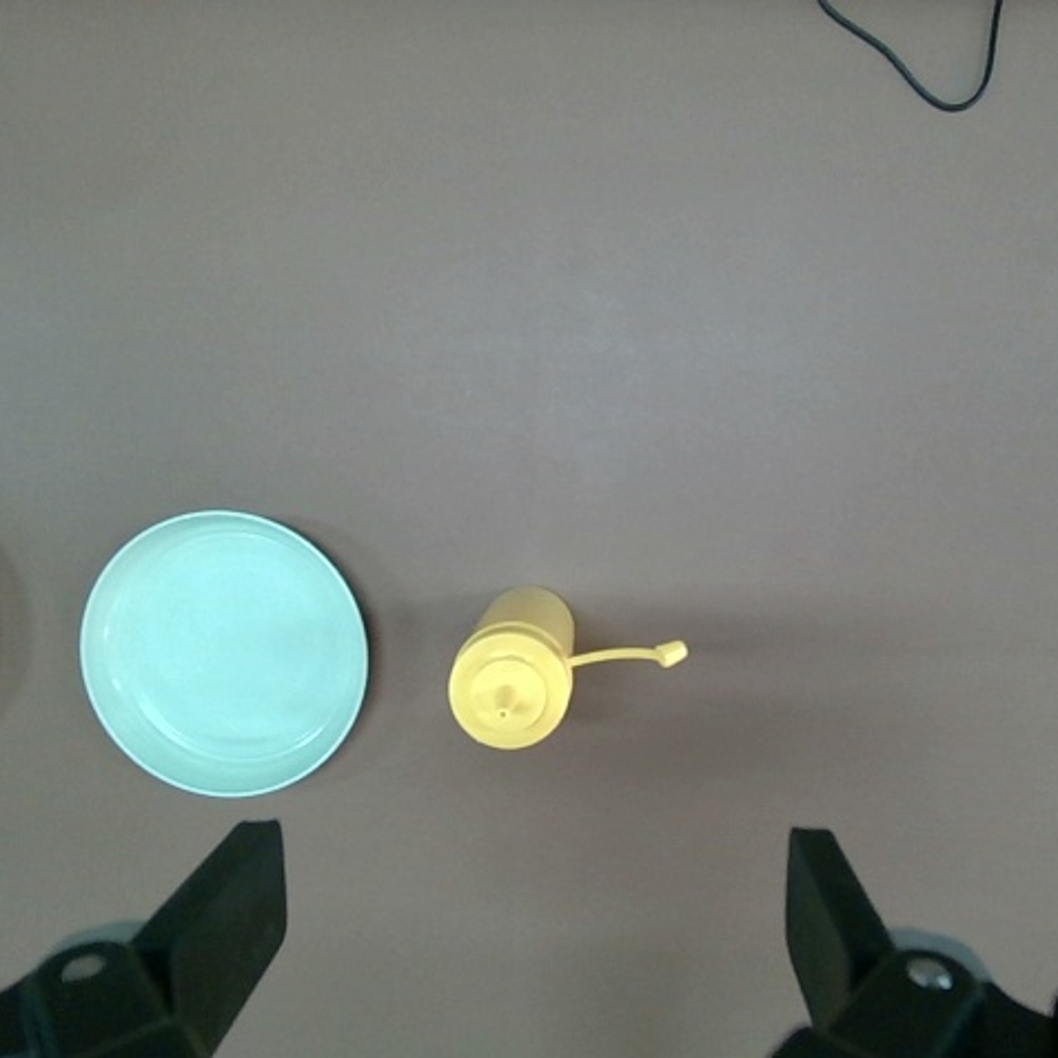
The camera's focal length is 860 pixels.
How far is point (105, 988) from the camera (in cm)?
10.3
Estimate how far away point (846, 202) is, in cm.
57.0
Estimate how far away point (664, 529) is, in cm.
59.0
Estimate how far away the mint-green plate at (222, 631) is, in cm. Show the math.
Physical size ≈ 19.7 cm
Edges: (80, 653), (367, 653)
Size in pixels = 367 − 80 = 287 px
Distance from the camera = focal length × physical size ÷ size in pixels = 860 × 19.7 ÷ 287 = 59.0 cm
